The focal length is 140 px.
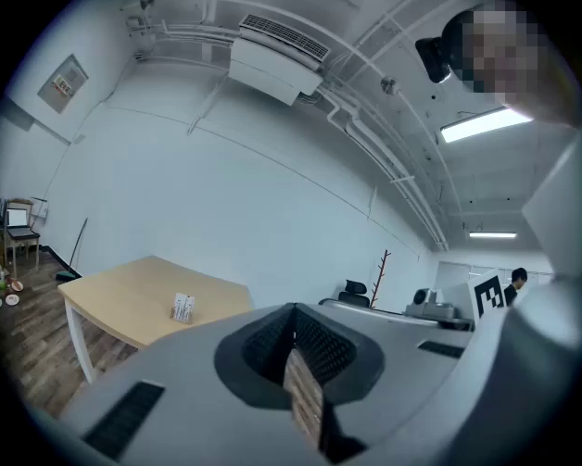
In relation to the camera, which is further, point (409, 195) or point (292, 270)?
point (409, 195)

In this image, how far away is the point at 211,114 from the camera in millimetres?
1083

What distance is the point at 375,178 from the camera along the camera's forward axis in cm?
191.2

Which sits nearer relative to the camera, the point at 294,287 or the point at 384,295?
the point at 294,287

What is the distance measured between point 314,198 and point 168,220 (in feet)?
4.794

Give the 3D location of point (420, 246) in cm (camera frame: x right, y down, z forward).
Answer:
(304.5, 32.6, 260.2)

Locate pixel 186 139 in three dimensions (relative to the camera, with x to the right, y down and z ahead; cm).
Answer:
(-99.6, -89.8, 100.6)

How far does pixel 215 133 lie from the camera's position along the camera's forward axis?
1.105m

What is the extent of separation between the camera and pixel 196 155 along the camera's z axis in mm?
1060

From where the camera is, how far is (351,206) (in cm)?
171.4

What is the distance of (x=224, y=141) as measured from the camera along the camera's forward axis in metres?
1.149

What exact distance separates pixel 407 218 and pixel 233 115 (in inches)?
128.80

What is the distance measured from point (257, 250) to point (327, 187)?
1.062 meters

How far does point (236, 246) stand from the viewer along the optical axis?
4.026 feet

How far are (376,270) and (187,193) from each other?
2.596 metres

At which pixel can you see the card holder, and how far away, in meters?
(183, 308), 0.503 meters

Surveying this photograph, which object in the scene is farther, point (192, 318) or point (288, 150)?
point (288, 150)

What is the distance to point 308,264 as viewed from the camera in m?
1.491
